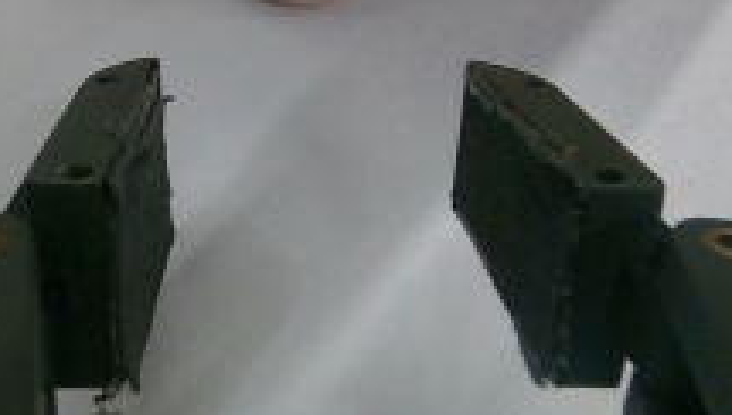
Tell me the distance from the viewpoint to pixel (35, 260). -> 2.7 inches.
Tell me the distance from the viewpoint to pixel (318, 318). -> 5.1 inches.
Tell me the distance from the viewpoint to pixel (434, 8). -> 6.6 inches.
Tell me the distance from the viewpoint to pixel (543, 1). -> 7.0 inches.
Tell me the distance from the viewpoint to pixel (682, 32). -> 7.3 inches.
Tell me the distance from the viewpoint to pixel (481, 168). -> 4.0 inches.
